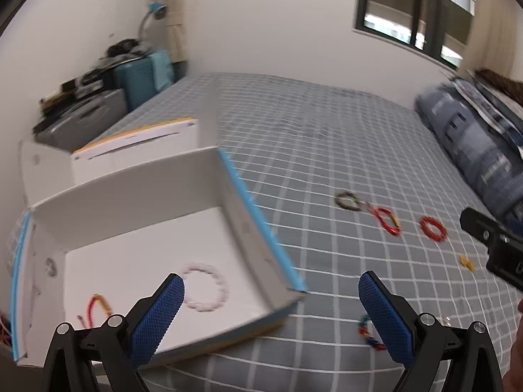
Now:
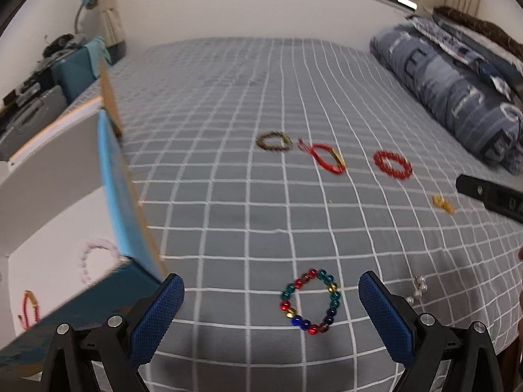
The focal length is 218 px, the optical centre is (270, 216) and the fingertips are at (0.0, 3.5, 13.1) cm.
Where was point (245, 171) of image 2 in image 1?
[329, 225]
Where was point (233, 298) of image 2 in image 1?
[326, 323]
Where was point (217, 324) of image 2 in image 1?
[315, 341]
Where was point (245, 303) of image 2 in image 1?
[335, 327]
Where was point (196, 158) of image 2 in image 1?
[287, 205]
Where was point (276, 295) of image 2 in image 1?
[356, 323]
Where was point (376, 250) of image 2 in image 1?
[419, 295]
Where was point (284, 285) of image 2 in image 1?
[361, 316]
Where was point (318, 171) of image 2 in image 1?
[381, 231]
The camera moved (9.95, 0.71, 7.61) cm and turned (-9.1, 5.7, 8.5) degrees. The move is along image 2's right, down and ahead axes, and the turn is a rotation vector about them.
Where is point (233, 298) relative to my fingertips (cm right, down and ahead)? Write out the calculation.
Match in image 1: (326, 323)
Lens distortion: too large to triangulate
Depth by eye ≈ 20.0 cm
Right of the camera ≈ -3.7 cm
Down from the camera ≈ 8.0 cm
Offset = (right, down, depth) − fingertips = (-3.7, 8.0, 20.0) − (0.0, 3.5, 13.1) = (-3.7, 4.5, 6.9) cm
Between the fingers? no
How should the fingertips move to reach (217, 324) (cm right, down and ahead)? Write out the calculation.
Match in image 1: (315, 341)
Lens distortion: too large to triangulate
Depth by eye ≈ 18.2 cm
Right of the camera ≈ -5.0 cm
Down from the camera ≈ 10.0 cm
Offset = (right, down, depth) − fingertips = (-5.0, 10.0, 18.2) − (0.0, 3.5, 13.1) = (-5.0, 6.5, 5.1) cm
Between the fingers? no
